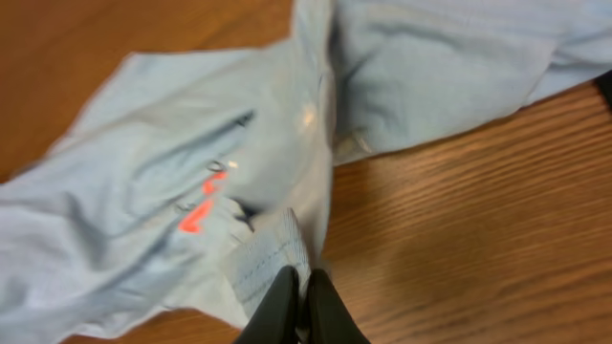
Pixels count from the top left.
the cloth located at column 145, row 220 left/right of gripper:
Left
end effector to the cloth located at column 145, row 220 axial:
17 centimeters
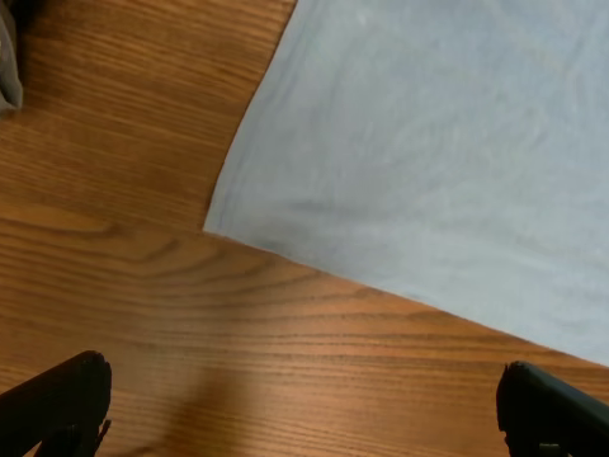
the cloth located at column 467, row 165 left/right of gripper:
Right
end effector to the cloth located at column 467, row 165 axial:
18 centimeters
